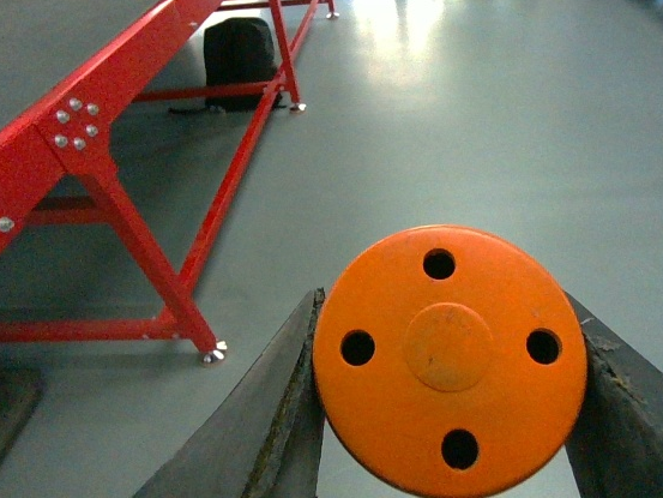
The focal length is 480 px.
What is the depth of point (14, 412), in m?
1.200
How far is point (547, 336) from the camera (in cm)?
7.7
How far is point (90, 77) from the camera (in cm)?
82.9
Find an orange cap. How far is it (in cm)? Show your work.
Pixel: (448, 355)
Opposite edges: (313, 358), (585, 365)
Span in the image = sqrt((585 - 313)**2 + (365 - 358)**2) = 272 px
Actual span ~ 4.3 cm
Distance from the camera = focal length * actual span / span in the image = 480 * 4.3 / 272 = 7.6 cm
